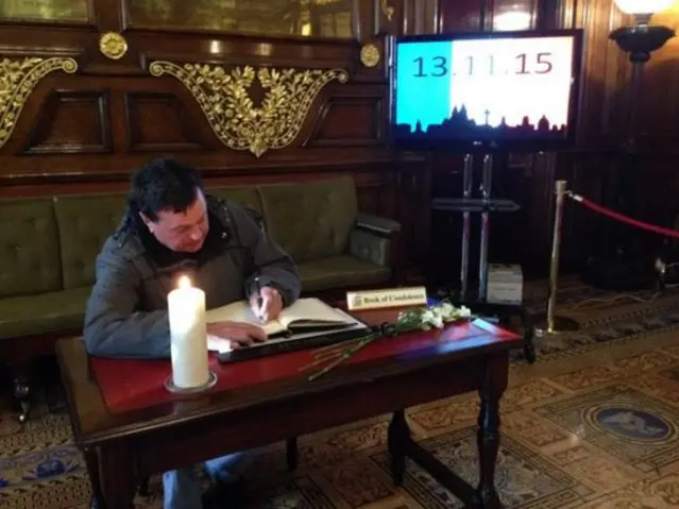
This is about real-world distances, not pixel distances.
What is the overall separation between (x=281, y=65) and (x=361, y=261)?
1.15 meters

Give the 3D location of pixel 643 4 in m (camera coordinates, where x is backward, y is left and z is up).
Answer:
(-3.92, -1.82, 1.50)

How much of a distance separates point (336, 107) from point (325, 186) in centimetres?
49

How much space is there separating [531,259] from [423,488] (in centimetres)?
283

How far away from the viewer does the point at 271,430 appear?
1.45m

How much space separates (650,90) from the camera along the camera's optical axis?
15.4ft

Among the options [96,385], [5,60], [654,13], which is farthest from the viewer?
[654,13]

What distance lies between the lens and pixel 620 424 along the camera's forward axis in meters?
2.54

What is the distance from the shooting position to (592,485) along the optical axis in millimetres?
2122

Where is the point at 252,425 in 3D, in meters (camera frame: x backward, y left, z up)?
(-1.42, 0.19, -0.37)

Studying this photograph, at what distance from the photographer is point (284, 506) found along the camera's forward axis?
201 centimetres

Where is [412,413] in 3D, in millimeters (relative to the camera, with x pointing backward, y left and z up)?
(-2631, -294, -640)

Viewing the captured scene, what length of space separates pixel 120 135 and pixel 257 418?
2219mm

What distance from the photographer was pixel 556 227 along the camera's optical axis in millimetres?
3431

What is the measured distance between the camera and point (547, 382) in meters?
2.94

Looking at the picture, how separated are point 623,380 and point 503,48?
1694 millimetres

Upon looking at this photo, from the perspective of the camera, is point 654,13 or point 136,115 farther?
point 654,13

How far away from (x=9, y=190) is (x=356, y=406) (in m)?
2.25

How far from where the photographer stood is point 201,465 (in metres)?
2.21

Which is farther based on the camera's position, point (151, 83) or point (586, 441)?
point (151, 83)

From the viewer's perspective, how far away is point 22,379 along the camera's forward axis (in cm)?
260

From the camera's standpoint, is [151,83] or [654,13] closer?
[151,83]

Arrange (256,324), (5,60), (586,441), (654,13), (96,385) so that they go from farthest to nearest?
(654,13)
(5,60)
(586,441)
(256,324)
(96,385)
